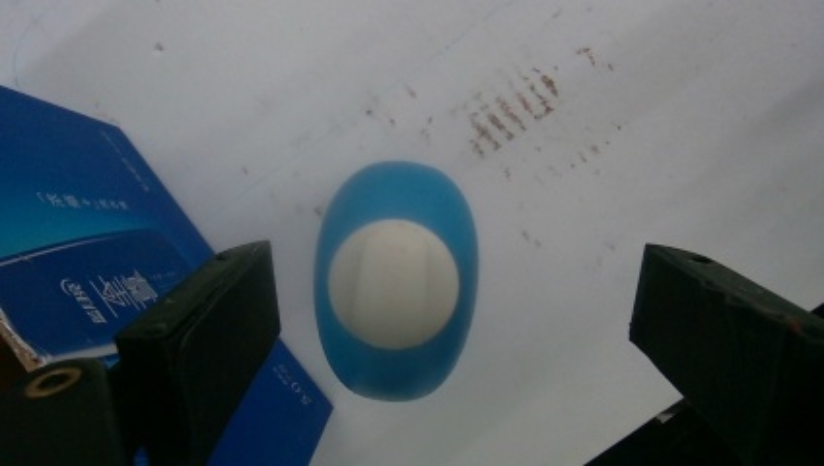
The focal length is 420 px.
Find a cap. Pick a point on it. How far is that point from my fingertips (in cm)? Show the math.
Where the fingertips would meet: pixel (448, 261), depth ≈ 11.4 cm
Cap: pixel (391, 282), depth ≈ 9.9 cm
Forward = object depth - fingertip depth = 9.9 - 11.4 = -1.5 cm
Right of the fingertips ≈ -1.4 cm
Down from the fingertips ≈ 0.4 cm
Straight-line distance = √(forward² + right² + down²) = √((-1.5)² + (-1.4)² + 0.4²) = 2.1 cm
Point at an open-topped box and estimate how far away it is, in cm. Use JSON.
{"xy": [88, 233], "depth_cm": 19.0}
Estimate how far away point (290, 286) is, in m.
0.295
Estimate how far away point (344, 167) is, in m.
0.291
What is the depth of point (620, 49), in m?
0.289
